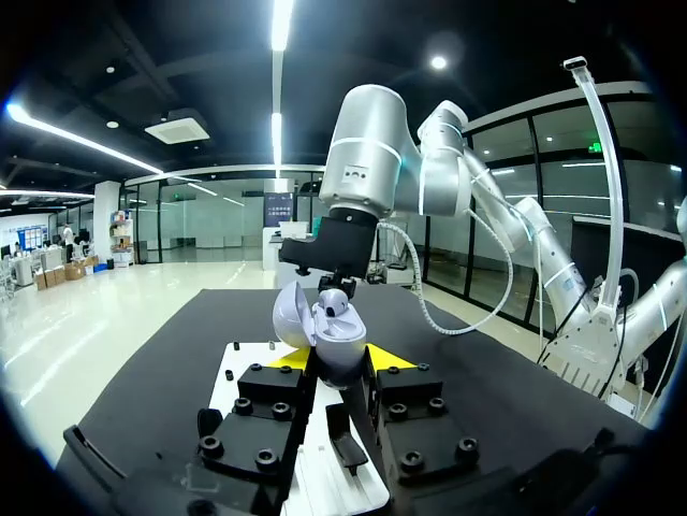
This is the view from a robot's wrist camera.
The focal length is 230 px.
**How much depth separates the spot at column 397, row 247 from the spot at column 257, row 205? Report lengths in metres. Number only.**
1.31

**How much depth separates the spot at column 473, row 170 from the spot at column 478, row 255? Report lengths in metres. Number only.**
1.86

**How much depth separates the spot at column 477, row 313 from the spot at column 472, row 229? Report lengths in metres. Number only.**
0.40

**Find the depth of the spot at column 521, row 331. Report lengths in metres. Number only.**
1.50

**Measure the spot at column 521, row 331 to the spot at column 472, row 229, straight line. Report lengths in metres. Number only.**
1.42

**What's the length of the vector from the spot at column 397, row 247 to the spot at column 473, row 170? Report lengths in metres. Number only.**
2.66

